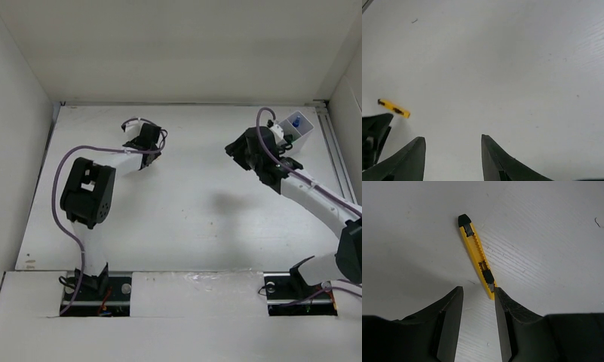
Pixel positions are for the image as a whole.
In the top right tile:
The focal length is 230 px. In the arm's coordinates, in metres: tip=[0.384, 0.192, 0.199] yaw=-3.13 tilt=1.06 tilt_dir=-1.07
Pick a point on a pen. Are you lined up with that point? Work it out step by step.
Pen: pixel (393, 108)
Where the gripper would land, going straight down: (548, 126)
Gap right in the image ≈ -0.309 m
Gap up in the image ≈ 0.030 m
Image right, in the arm's axes = (cos(yaw), sin(yaw)) = (cos(-3.13), sin(-3.13)) = (-1.000, -0.012)
Image up, in the arm's axes = (-sin(yaw), cos(yaw)) = (0.012, -1.000)
Move = gap right × image right + gap up × image up = -0.309 × (-1.000, -0.012) + 0.030 × (0.012, -1.000) = (0.309, -0.026) m
Goal = tip + move = (0.384, 0.192) + (0.309, -0.026) = (0.693, 0.166) m
Length of the move = √(0.309² + (-0.026)²) = 0.310 m
Lined up (within 0.02 m)? 0.310 ≥ 0.02, so no
